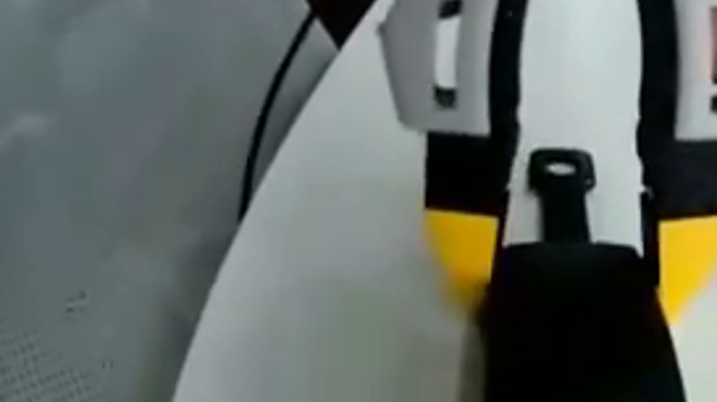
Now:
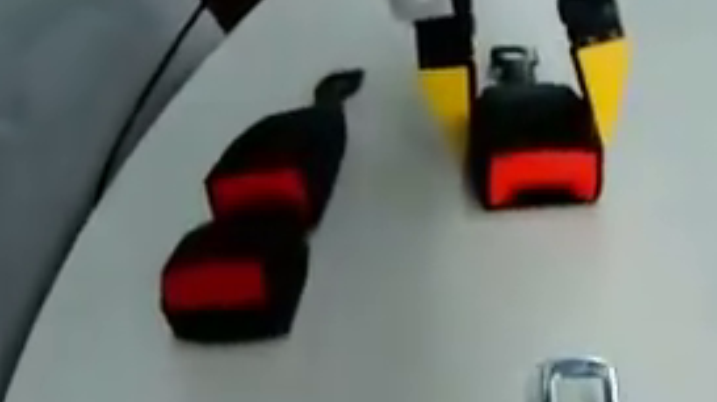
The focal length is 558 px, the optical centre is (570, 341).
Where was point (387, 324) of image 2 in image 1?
out of view
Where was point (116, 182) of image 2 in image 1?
[226, 287]
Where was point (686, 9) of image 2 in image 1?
out of view
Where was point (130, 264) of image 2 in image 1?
out of view
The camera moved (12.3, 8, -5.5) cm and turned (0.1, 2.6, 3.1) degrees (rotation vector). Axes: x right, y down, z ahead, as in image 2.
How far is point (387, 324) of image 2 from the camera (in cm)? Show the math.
Match in image 1: out of view, so can't triangulate
Depth: about 18.5 cm
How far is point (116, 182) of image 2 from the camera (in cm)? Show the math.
Match in image 1: (226, 287)
Lens distortion: too large to triangulate
Depth: about 23.8 cm
